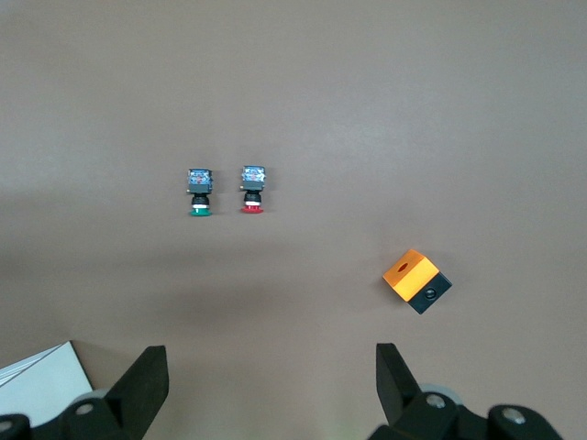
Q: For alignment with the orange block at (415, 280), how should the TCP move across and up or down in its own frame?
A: Right by 205mm, then down by 81mm.
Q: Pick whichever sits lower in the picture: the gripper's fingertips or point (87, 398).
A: Point (87, 398).
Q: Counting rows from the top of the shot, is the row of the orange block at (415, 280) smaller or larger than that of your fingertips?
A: Smaller.
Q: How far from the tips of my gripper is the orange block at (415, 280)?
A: Approximately 448mm.
